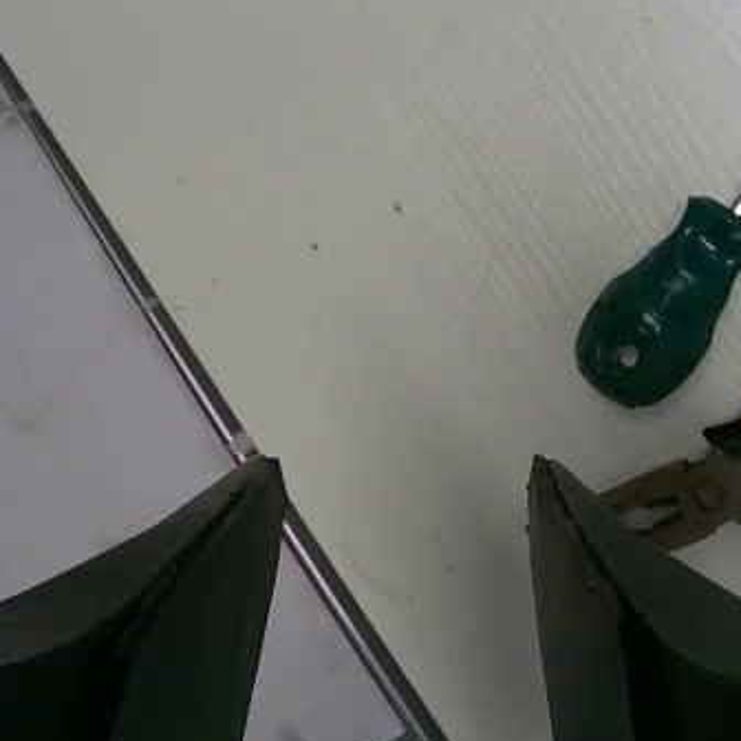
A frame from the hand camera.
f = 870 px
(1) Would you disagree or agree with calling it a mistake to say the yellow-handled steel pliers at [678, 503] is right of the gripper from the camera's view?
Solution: disagree
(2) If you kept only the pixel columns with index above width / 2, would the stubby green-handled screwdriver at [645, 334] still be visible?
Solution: yes
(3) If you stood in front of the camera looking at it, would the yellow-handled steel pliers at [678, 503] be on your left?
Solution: yes
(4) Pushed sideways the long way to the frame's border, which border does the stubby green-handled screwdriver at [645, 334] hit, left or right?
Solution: left
